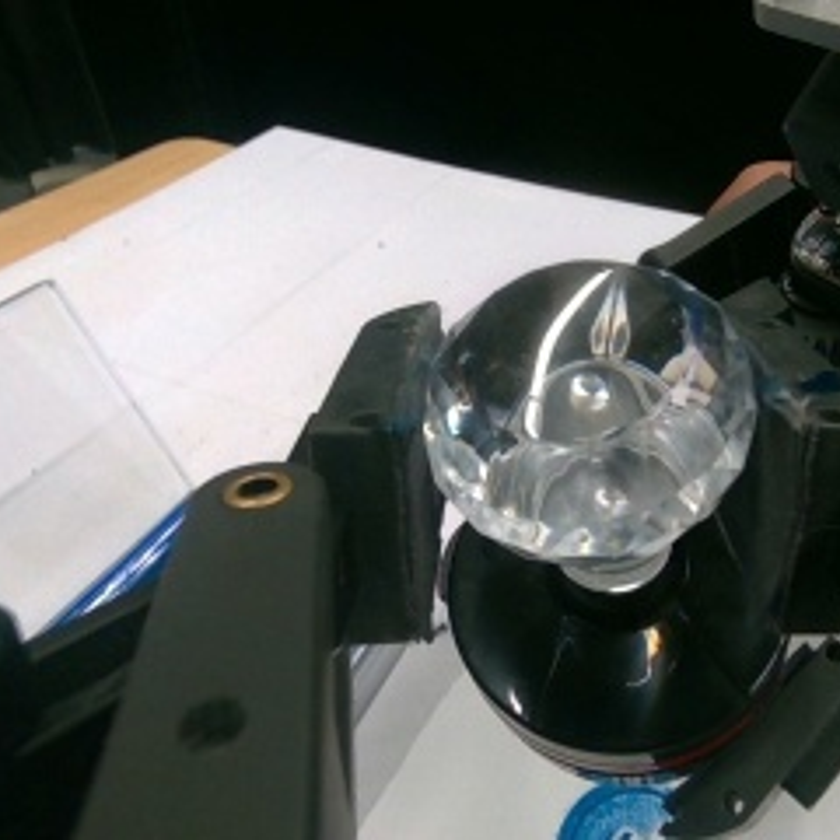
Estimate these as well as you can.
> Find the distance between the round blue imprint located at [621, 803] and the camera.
roughly 205 millimetres
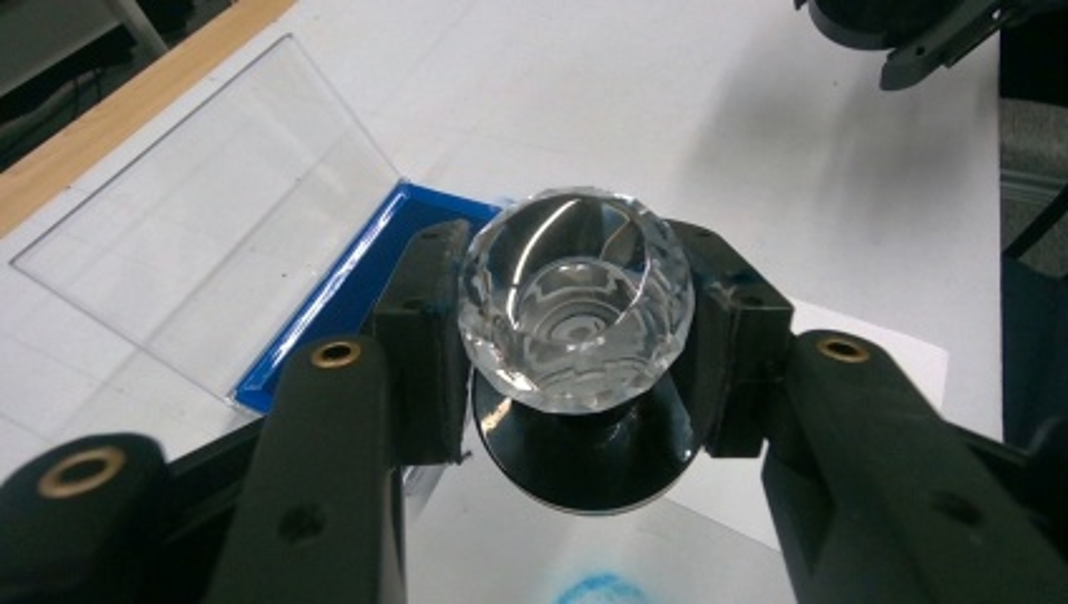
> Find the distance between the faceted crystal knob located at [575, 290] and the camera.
roughly 94 millimetres
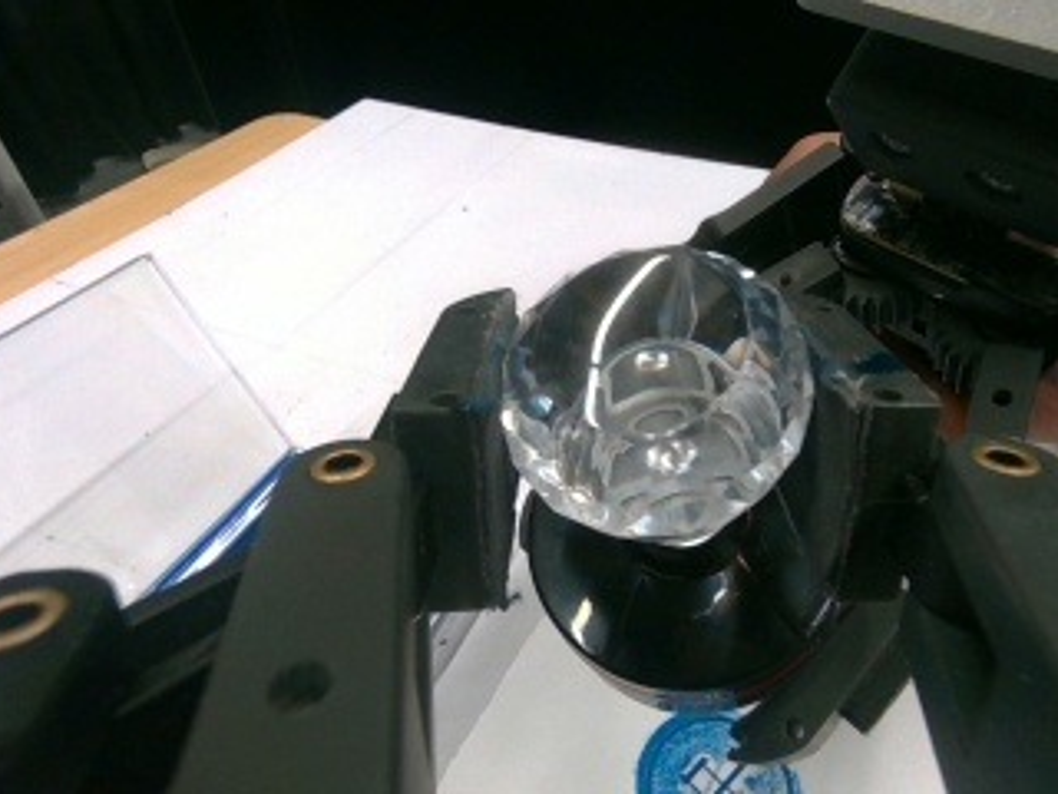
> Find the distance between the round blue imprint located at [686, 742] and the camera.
roughly 204 millimetres
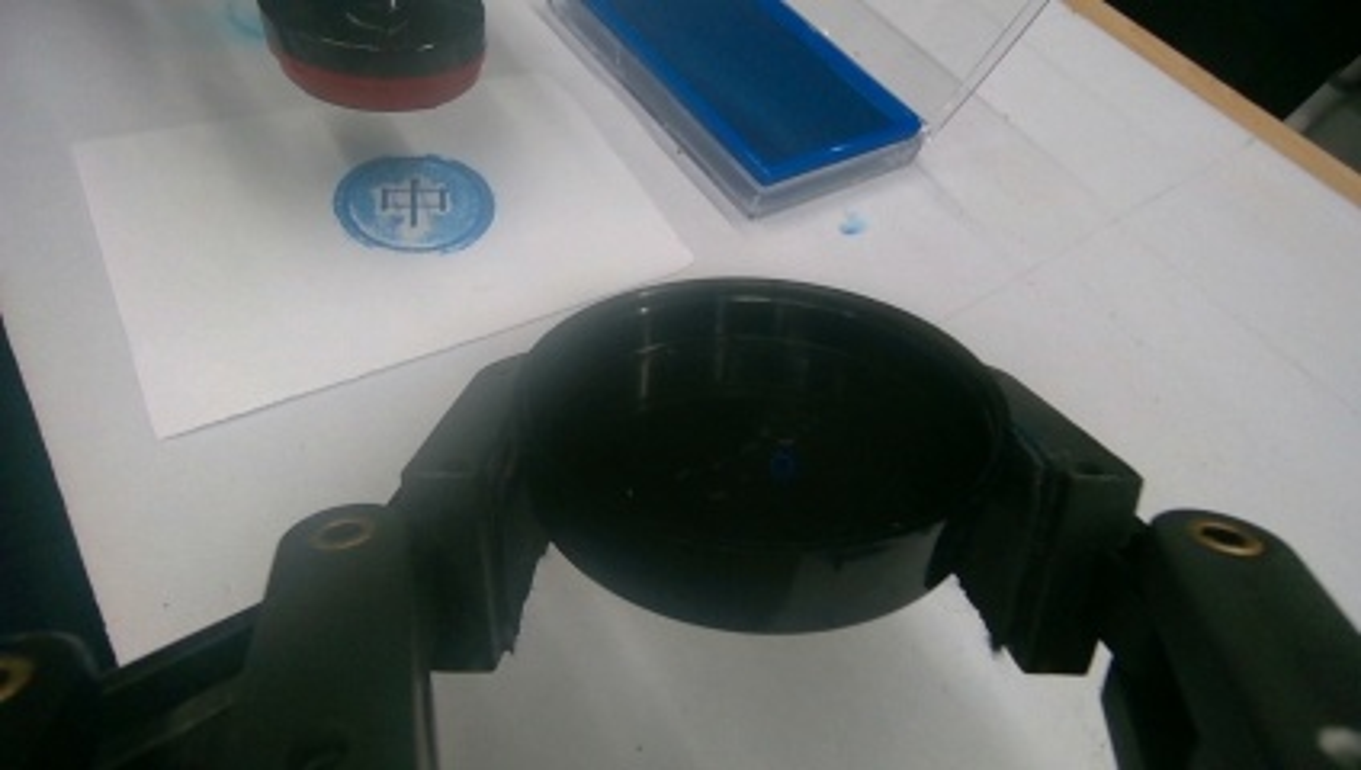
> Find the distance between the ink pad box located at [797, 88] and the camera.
roughly 259 millimetres
